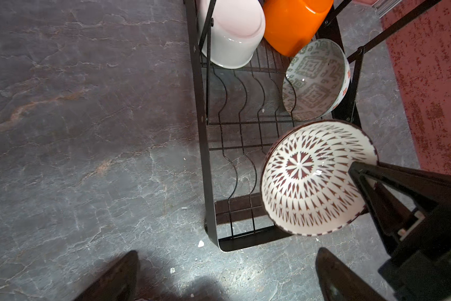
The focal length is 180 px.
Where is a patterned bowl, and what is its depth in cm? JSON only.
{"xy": [313, 200], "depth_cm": 21.2}
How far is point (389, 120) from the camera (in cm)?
46.2
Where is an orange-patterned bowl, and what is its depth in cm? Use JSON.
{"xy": [293, 18], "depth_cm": 29.4}
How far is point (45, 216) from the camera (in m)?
0.21
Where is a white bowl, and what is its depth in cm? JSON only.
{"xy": [237, 31], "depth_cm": 25.2}
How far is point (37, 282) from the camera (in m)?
0.20
